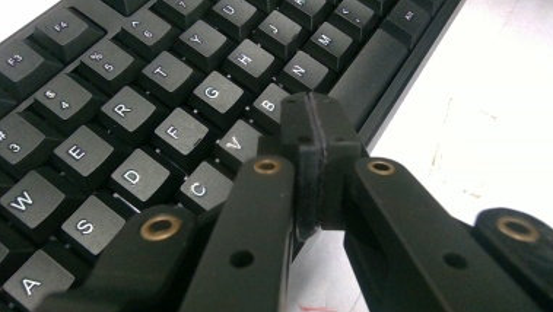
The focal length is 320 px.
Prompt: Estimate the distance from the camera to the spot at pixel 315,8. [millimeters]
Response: 129

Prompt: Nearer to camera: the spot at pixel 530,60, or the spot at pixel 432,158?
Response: spot at pixel 432,158

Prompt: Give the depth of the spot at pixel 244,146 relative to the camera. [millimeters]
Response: 107

